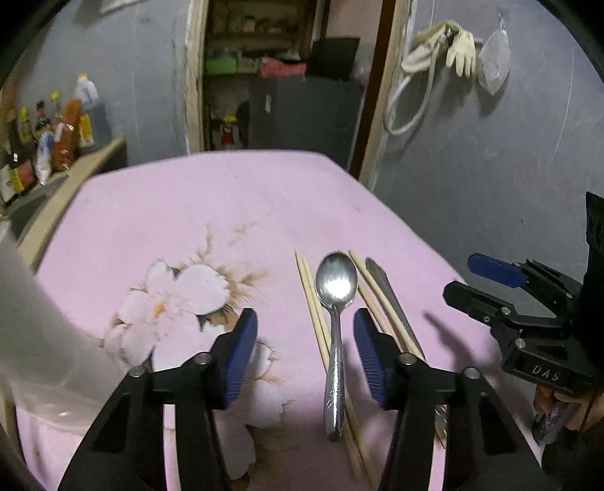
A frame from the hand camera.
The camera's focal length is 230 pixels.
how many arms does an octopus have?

eight arms

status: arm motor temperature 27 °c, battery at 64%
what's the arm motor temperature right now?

27 °c

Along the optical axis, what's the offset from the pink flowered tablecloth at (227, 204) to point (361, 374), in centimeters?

-11.2 centimetres

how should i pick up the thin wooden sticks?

gently, gripping near the middle

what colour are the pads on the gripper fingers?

the pads are dark blue.

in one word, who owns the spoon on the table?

unknown

